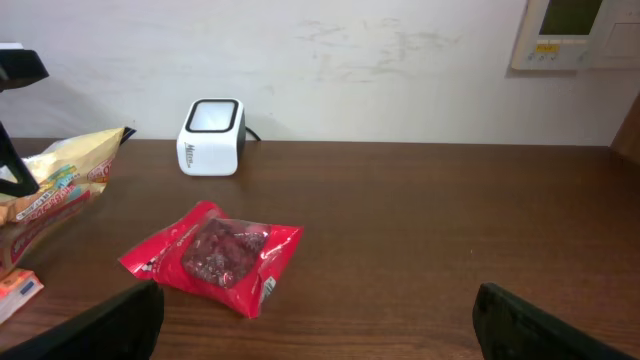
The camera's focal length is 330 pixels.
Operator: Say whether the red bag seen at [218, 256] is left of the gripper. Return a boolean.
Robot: True
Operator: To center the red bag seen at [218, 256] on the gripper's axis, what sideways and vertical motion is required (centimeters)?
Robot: left by 8.9, then down by 11.3
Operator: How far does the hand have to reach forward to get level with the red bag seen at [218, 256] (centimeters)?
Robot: 16.3
